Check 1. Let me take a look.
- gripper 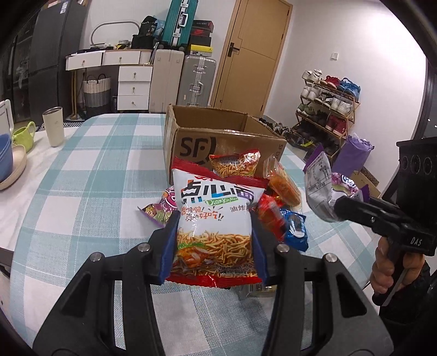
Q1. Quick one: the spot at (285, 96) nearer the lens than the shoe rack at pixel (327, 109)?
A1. No

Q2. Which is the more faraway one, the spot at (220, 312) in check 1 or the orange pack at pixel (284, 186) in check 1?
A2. orange pack at pixel (284, 186) in check 1

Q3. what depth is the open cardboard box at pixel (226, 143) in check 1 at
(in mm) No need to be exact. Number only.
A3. 327

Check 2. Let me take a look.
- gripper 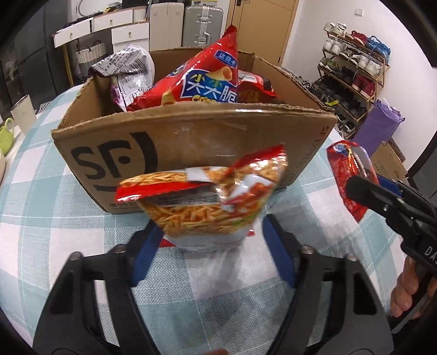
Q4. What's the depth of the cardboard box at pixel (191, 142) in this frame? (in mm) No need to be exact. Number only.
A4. 114

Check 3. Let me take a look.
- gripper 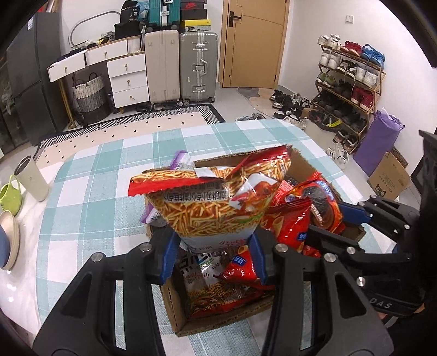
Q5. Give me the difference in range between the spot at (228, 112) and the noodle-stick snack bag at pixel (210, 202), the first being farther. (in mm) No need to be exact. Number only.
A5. 1964

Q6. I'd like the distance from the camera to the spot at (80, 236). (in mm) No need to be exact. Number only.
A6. 262

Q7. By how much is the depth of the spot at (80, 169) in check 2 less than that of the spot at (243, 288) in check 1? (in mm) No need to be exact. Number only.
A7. 105

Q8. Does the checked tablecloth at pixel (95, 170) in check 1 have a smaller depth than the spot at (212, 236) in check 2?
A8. No

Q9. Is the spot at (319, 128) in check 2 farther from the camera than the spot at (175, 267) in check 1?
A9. Yes

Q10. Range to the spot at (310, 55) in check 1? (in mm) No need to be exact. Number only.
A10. 2081

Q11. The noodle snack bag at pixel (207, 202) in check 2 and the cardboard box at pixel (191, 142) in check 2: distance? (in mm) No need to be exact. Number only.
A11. 43

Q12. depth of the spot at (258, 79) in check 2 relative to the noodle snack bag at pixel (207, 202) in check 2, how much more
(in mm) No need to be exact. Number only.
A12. 79

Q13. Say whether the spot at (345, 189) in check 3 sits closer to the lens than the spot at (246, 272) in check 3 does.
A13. No

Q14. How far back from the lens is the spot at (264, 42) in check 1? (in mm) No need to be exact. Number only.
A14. 2484

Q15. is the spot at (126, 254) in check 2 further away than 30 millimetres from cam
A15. Yes

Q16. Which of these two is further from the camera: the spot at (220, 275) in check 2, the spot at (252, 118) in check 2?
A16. spot at (220, 275) in check 2

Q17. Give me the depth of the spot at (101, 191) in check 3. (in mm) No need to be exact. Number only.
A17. 351

